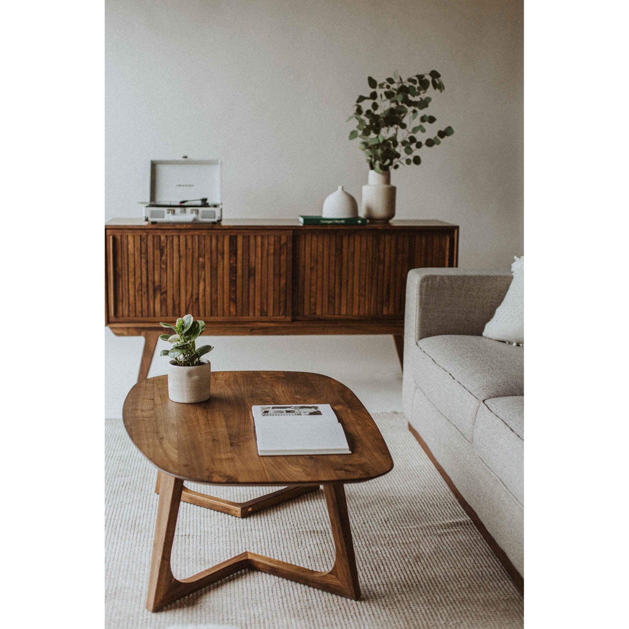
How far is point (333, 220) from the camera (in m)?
2.865
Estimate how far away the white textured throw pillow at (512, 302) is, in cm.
236.3
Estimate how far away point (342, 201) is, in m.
2.930
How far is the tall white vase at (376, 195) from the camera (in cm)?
301.0
